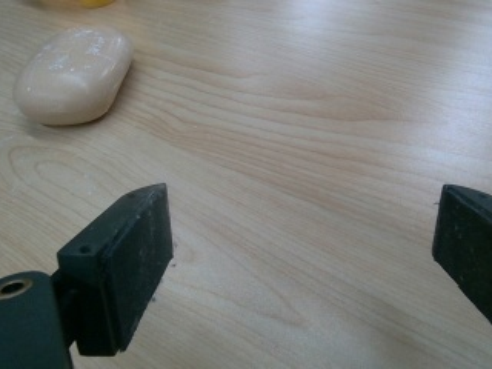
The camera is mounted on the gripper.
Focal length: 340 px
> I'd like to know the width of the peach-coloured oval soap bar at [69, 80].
Best guess: 4.9 cm.
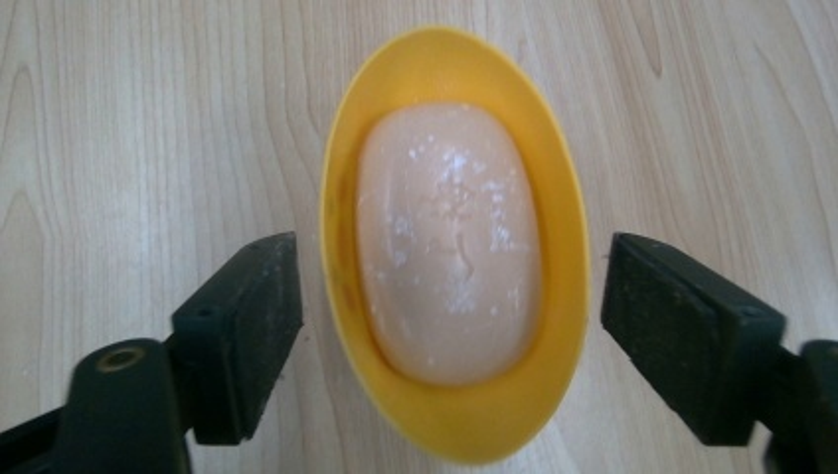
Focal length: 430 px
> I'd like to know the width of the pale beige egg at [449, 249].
Best guess: 5.3 cm.
